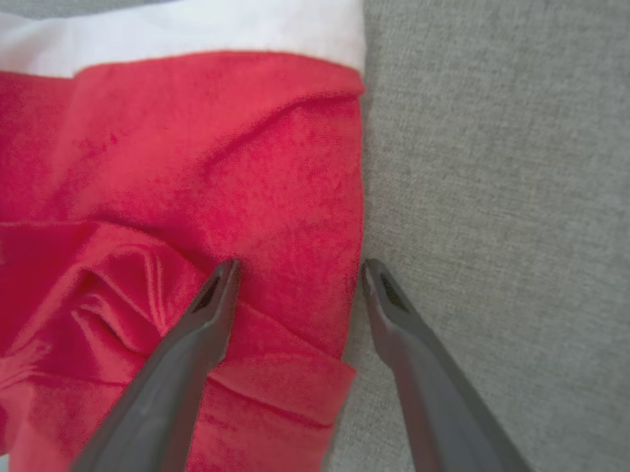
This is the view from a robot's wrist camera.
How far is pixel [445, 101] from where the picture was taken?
87 mm.
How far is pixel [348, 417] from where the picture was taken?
105 mm.
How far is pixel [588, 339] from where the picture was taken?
78 mm.
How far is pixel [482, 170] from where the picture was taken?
85 mm.
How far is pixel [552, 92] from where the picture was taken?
79 mm.
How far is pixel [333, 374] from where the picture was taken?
97 mm.
